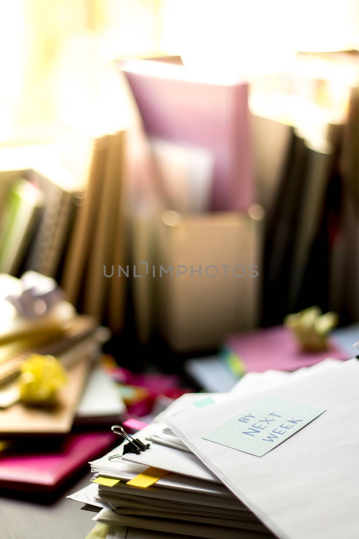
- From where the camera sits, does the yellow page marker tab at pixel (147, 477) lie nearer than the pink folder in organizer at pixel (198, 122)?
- yep
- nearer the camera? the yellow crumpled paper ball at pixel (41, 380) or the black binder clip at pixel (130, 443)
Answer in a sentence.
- The black binder clip is closer.
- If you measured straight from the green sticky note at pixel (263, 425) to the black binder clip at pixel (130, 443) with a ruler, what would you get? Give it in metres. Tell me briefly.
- About 0.093 m apart.
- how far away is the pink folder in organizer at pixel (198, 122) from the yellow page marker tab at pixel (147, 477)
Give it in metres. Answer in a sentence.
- That's roughly 0.535 m.
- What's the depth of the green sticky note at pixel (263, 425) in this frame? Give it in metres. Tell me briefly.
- Roughly 0.555 m.
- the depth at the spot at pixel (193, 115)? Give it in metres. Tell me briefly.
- 0.968 m, roughly.
